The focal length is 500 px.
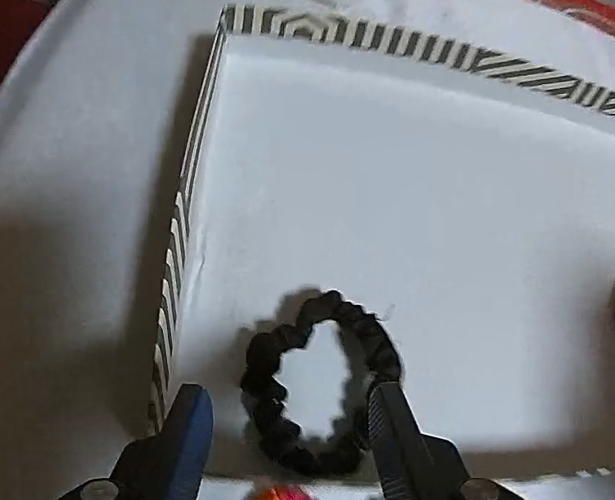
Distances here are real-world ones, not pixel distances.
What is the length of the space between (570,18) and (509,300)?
1.092 ft

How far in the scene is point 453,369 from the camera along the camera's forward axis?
0.204 metres

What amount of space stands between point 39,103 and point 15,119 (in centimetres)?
1.6

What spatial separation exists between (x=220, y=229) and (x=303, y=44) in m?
0.121

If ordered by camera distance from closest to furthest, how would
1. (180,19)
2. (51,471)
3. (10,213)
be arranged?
(51,471)
(10,213)
(180,19)

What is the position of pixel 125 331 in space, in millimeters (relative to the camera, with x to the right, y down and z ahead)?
(-73, 32, 190)

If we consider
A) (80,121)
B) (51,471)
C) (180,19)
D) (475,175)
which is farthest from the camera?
(180,19)

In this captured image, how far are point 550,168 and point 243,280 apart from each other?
19.5 cm

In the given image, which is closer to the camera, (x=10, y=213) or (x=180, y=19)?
(x=10, y=213)

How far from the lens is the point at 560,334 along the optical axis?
22.2cm

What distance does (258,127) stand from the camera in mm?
249

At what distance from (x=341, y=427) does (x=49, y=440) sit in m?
0.113

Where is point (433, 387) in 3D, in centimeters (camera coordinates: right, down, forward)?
(5.3, 5.7, 19.9)

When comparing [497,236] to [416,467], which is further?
[497,236]

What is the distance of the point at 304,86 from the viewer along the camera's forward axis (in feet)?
0.879

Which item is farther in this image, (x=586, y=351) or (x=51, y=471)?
(x=586, y=351)

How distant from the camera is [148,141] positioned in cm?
23.6

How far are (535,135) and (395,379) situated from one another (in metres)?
0.190

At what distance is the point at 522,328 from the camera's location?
0.219 metres

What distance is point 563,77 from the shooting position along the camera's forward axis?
0.885 ft

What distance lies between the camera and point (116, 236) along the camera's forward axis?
209 mm

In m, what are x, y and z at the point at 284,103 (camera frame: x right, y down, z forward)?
(-0.012, -0.078, 0.259)

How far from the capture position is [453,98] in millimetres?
285
